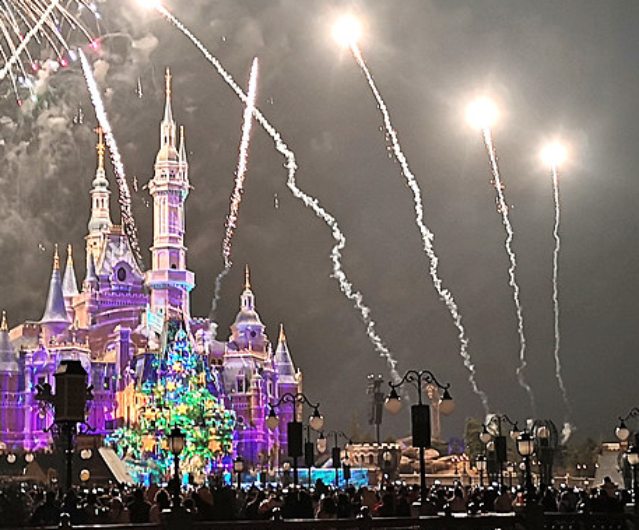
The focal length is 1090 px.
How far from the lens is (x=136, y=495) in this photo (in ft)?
74.9

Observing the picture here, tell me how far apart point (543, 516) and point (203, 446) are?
42021mm

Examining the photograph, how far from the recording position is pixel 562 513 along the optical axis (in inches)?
1143

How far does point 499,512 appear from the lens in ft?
91.1

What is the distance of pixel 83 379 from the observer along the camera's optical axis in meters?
23.7

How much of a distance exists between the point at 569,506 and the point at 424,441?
658 centimetres

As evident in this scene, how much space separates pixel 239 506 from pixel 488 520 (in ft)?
25.3

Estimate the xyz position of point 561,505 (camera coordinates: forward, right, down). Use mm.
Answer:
(34703, 7494, 7558)

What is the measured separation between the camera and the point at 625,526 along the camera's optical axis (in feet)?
96.7

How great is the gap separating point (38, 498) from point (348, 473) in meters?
32.7

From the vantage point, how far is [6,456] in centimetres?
7253

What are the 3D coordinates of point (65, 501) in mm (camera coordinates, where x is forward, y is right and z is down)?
(25606, -6120, 5708)

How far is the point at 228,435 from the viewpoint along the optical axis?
69.7 metres

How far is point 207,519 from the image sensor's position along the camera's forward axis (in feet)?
73.6

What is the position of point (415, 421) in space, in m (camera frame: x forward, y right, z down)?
(29.62, 2.56, 4.25)

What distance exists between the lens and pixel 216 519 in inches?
898
